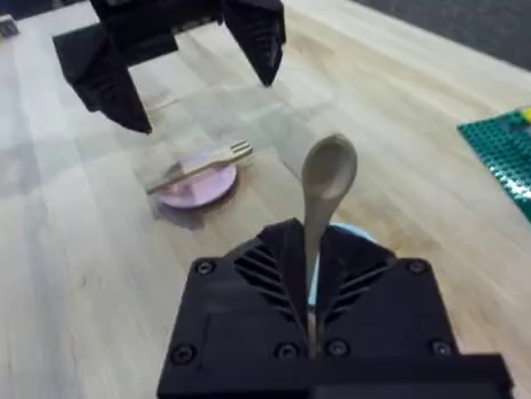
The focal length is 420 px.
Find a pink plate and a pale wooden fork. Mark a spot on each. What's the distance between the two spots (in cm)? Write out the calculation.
Pink plate: pixel (195, 191), depth ≈ 41.0 cm
Pale wooden fork: pixel (239, 150), depth ≈ 43.8 cm
Gap across the image ≈ 5.8 cm
Depth gap = 43.8 - 41.0 = 2.8 cm
Distance = sqrt(gap across the image^2 + depth gap^2) = sqrt(5.8^2 + 2.8^2) = 6.4 cm
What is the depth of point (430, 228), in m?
0.349
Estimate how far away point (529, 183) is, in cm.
36.6
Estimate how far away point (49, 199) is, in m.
0.440
